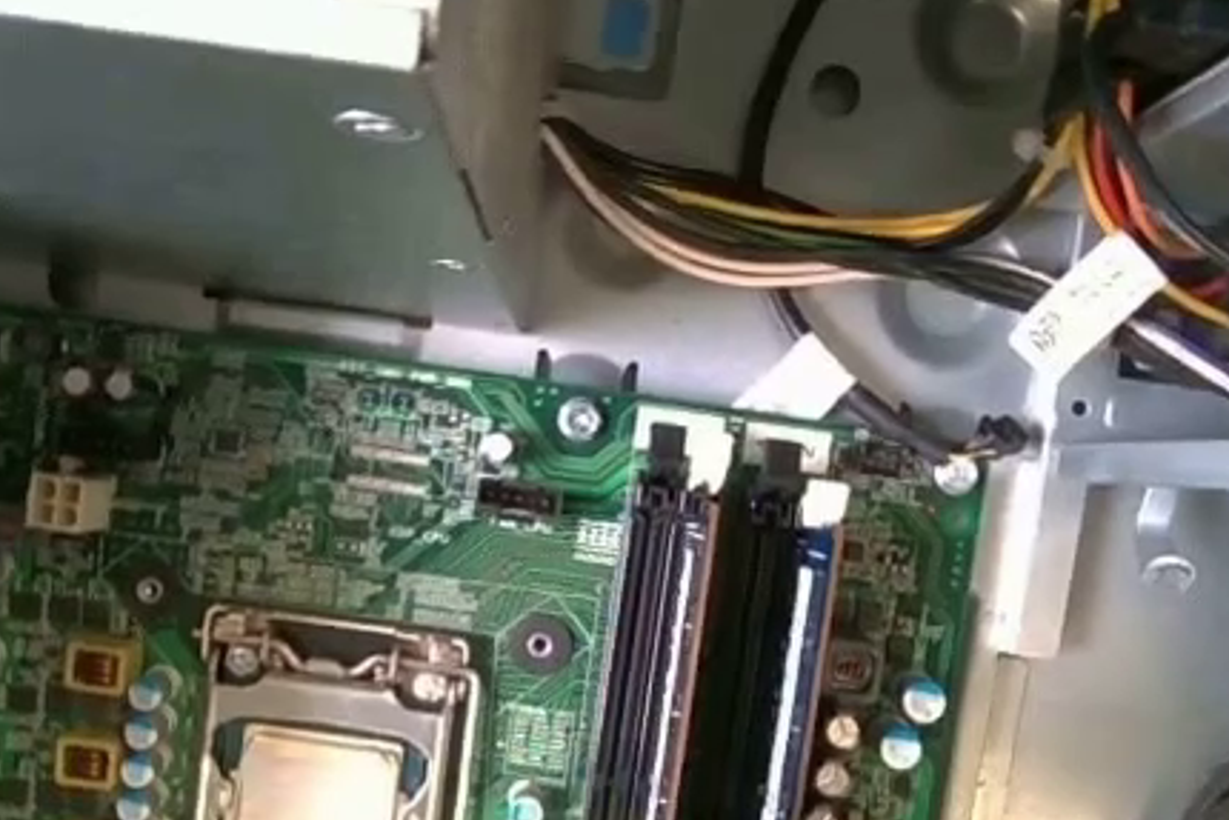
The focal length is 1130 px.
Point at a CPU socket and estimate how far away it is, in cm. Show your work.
Position in the image: (341, 732)
Edge pixels: (201, 781), (463, 797)
Apparent span = √((463 - 201)² + (797 - 781)²) = 262 px
Real span ≈ 5.0 cm
Depth = focal length · real span / apparent span = 1130 · 5.0 / 262 = 21.6 cm
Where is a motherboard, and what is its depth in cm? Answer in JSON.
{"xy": [201, 684], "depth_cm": 21.4}
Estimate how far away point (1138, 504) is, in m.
0.233
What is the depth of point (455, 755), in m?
0.215
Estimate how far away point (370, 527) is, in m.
0.215
